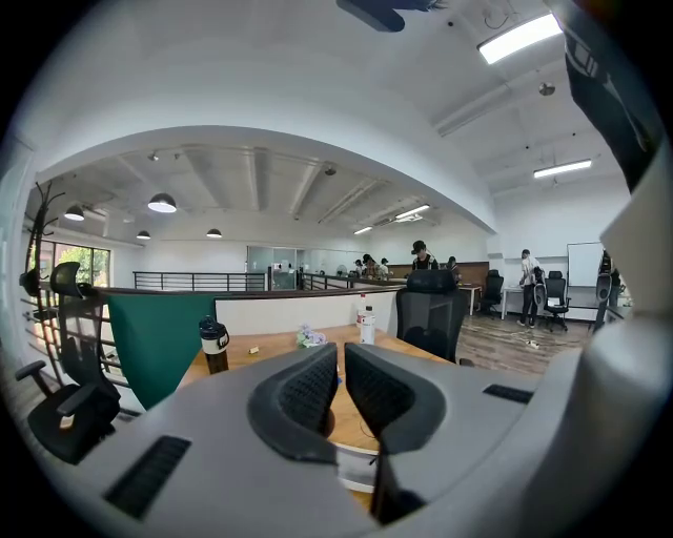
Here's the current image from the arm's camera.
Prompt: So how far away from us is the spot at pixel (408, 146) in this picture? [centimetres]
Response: 153

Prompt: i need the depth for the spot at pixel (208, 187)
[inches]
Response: 136

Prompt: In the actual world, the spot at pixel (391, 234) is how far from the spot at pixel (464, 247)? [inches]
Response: 92

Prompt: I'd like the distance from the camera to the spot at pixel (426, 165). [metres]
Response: 1.64

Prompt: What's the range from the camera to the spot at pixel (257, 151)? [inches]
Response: 100

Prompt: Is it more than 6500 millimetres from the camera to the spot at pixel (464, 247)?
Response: no

